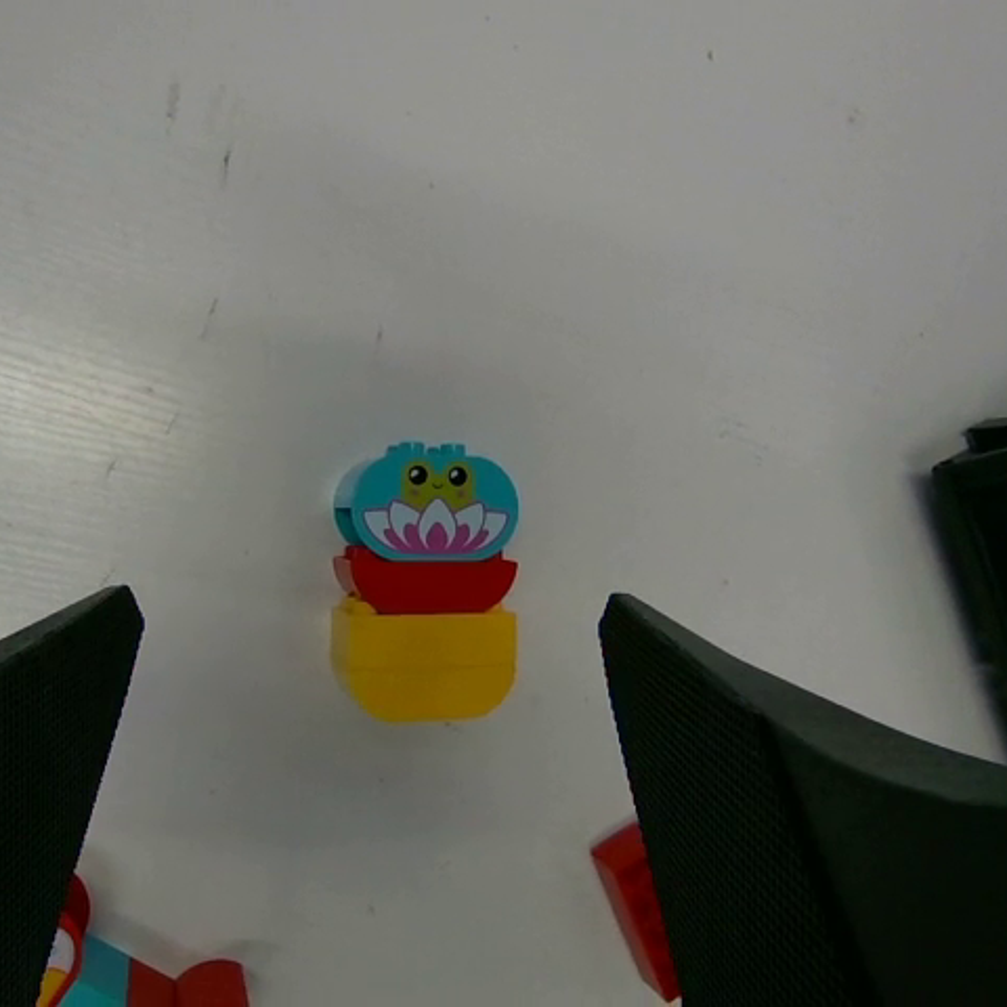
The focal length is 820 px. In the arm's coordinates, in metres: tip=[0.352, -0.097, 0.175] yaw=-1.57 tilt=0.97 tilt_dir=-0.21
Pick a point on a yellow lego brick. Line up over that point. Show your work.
Yellow lego brick: pixel (408, 666)
Where the gripper would land: (257, 578)
Offset right in the image ≈ 0.050 m
Offset up in the image ≈ -0.030 m
Image right, in the arm's axes = (cos(yaw), sin(yaw)) = (cos(-1.57), sin(-1.57)) = (0.001, -1.000)
Image up, in the arm's axes = (-sin(yaw), cos(yaw)) = (1.000, 0.001)
Move = offset right · image right + offset up · image up = 0.050 · (0.001, -1.000) + (-0.030) · (1.000, 0.001) = (-0.030, -0.050) m
Target = tip + move = (0.352, -0.097) + (-0.030, -0.050) = (0.322, -0.147) m
Length of the move = √((-0.030)² + (-0.050)²) = 0.058 m
Lined up before moving (within 0.02 m)? 0.058 ≥ 0.02, so no
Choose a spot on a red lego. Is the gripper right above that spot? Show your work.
Red lego: pixel (622, 859)
Where the gripper would land: (257, 578)
Offset right in the image ≈ 0.150 m
Offset up in the image ≈ -0.115 m
Image right, in the arm's axes = (cos(yaw), sin(yaw)) = (cos(-1.57), sin(-1.57)) = (0.001, -1.000)
Image up, in the arm's axes = (-sin(yaw), cos(yaw)) = (1.000, 0.001)
Move = offset right · image right + offset up · image up = 0.150 · (0.001, -1.000) + (-0.115) · (1.000, 0.001) = (-0.115, -0.150) m
Target = tip + move = (0.352, -0.097) + (-0.115, -0.150) = (0.237, -0.247) m
Length of the move = √((-0.115)² + (-0.150)²) = 0.189 m
Lined up (within 0.02 m)? 0.189 ≥ 0.02, so no
